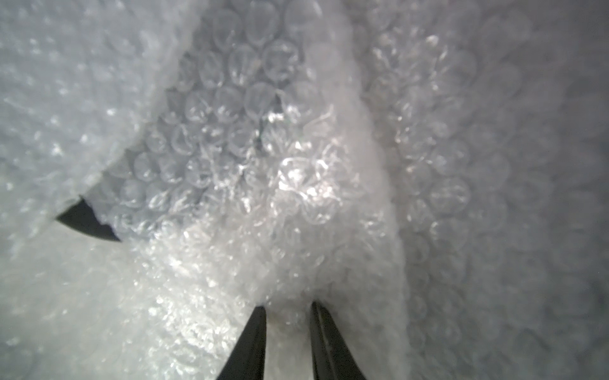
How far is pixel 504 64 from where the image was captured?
0.06 m

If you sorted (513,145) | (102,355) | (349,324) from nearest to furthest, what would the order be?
(513,145), (349,324), (102,355)

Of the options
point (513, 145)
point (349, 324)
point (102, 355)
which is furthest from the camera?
point (102, 355)

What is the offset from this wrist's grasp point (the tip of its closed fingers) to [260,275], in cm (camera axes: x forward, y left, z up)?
(-0.4, 1.7, 1.6)

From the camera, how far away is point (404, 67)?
0.07 m

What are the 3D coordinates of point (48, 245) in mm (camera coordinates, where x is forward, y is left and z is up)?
(98, 115, -24)

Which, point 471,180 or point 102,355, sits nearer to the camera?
point 471,180

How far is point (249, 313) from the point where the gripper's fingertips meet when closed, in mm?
22

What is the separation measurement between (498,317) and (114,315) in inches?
6.40

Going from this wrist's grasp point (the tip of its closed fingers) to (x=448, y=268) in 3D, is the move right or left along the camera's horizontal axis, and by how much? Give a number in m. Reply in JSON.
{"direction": "right", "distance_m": 0.051}

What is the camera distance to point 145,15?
0.07 m

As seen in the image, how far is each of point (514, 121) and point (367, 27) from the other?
0.168 ft

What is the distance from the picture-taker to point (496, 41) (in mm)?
61

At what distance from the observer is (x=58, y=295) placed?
0.10 metres

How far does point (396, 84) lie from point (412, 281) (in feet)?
0.21

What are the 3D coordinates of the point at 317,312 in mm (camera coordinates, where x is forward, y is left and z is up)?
(86, -8, -46)

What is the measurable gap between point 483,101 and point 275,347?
117 mm

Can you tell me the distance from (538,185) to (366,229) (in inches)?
2.05

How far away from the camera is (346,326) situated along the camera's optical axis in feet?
0.29

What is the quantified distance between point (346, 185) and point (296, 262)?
0.117 feet

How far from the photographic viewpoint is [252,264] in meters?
0.09

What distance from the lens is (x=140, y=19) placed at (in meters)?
0.07

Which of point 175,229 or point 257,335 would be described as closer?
point 257,335

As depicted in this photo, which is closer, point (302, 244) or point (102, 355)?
point (302, 244)

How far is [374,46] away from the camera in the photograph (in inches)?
2.60

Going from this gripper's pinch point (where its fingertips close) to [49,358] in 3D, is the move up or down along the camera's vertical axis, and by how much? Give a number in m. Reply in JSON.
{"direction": "down", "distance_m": 0.032}

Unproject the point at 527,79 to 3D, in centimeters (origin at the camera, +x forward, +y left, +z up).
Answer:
(6.1, -6.6, 3.0)
